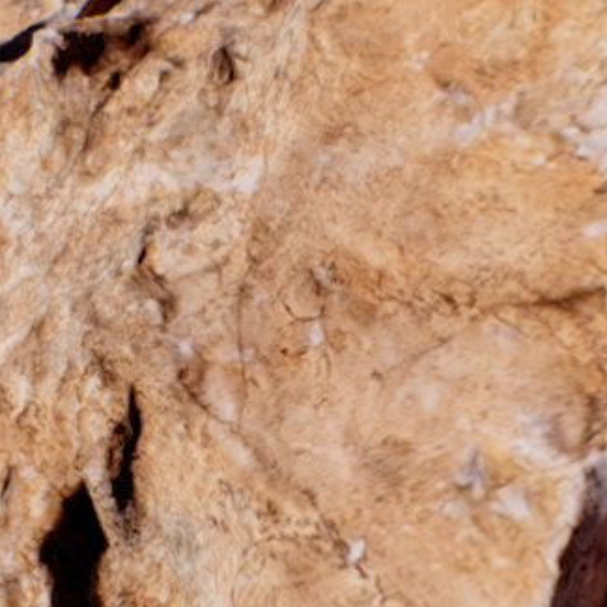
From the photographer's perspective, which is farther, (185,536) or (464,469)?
(185,536)

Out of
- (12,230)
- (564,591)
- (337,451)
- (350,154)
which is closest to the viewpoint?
(564,591)

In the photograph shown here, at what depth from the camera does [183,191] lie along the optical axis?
19.9m

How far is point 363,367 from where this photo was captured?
14.3m

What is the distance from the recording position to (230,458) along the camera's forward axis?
13.1 m

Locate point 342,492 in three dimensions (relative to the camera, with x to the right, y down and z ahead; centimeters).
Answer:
(77, 373, 1143)

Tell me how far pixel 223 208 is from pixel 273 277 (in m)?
3.29

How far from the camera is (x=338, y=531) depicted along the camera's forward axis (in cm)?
1090

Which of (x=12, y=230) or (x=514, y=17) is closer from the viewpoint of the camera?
(x=514, y=17)

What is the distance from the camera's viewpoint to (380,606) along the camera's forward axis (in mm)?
10025

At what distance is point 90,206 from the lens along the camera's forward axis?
2325 centimetres

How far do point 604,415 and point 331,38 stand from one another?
1323 centimetres

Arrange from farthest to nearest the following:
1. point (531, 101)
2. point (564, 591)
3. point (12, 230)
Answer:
point (12, 230) > point (531, 101) > point (564, 591)

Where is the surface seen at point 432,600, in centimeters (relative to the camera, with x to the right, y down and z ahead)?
(222, 508, 973)

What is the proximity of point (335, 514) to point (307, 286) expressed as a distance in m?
6.87

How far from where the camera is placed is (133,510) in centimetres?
1460

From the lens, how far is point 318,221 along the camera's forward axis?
56.1ft

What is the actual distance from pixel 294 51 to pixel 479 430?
1341 centimetres

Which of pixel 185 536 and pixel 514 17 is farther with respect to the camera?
pixel 514 17

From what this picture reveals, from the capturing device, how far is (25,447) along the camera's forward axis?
15677 mm

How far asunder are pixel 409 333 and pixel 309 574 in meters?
6.27

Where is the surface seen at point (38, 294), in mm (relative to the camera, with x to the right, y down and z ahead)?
(-9329, -280, 20642)

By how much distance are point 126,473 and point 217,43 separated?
17856mm
